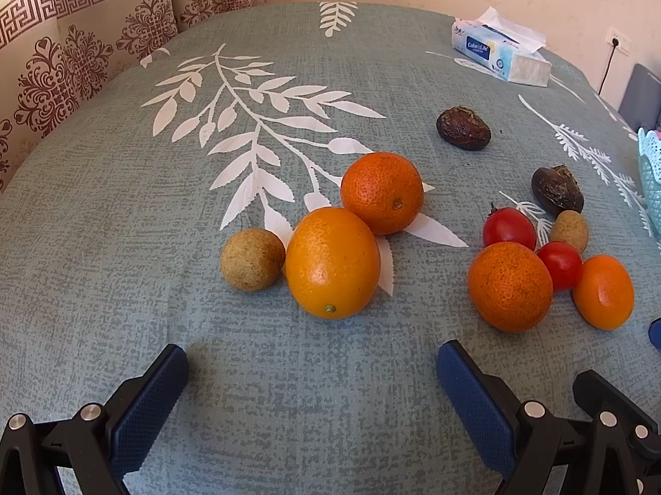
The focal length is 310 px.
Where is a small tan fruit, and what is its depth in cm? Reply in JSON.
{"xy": [252, 257], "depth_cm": 11.6}
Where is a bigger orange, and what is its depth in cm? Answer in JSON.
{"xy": [333, 261], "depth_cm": 10.3}
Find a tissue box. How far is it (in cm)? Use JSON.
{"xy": [482, 43], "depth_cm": 27.3}
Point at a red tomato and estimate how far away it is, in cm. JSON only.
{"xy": [507, 223], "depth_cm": 12.2}
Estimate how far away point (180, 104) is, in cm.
22.2
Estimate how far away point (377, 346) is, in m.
0.113
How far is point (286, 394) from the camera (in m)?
0.103
